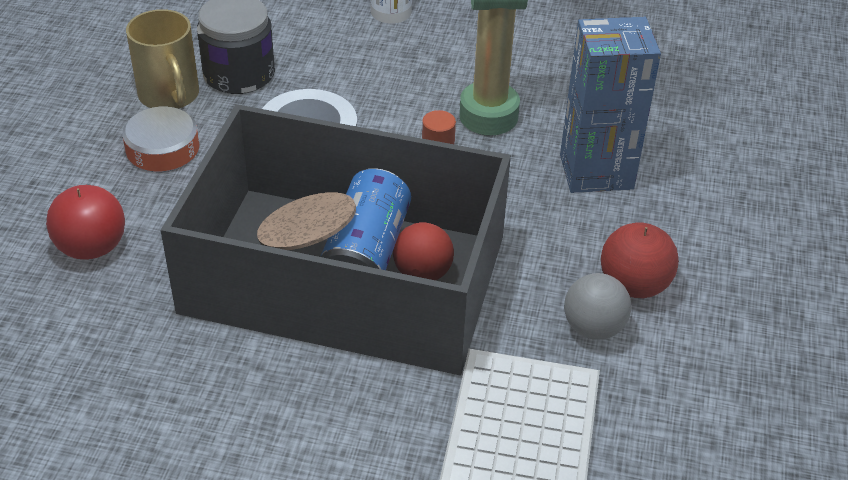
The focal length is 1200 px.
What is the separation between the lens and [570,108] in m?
1.349

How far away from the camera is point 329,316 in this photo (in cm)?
117.1

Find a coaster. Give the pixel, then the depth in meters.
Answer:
[307, 221], 1.204 meters

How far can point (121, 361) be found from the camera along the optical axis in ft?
3.889

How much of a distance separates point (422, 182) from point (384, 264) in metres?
0.127

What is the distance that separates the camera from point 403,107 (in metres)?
1.478

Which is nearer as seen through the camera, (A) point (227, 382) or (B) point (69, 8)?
(A) point (227, 382)

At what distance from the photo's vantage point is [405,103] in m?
1.484

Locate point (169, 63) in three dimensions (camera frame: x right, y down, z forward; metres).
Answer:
(-0.296, -0.205, 1.399)

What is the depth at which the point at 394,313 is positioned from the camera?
114.3 centimetres

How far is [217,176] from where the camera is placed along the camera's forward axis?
49.27 inches

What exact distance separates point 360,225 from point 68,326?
314 millimetres

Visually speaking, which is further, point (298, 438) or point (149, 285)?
point (149, 285)

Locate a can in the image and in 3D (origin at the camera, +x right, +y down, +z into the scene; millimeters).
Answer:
(161, 139), at (-299, -115, 1371)

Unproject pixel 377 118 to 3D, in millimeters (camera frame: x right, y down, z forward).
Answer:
(-57, -148, 1462)

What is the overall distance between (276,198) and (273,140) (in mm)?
82

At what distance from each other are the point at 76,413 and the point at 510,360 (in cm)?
41.8

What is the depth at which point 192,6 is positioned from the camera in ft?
5.321

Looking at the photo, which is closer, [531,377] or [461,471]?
[461,471]
